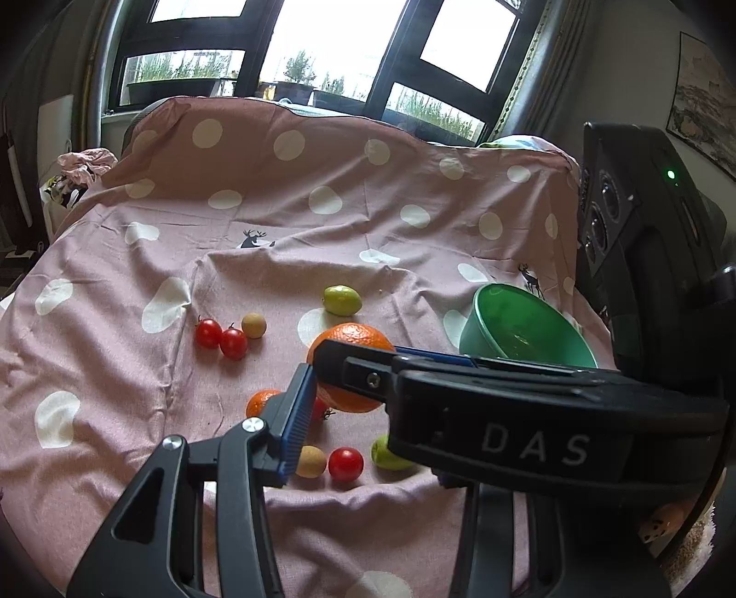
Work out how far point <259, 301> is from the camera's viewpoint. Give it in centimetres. 31.0 centimetres from the camera.
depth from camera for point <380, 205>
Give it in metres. I'd estimate 0.551 metres.
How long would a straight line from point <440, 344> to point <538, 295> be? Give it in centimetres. 42.9 centimetres
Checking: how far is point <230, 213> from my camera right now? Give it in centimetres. I'd estimate 43.4 centimetres.
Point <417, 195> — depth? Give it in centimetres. Roughly 60.8 centimetres.
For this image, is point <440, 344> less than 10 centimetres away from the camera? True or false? False
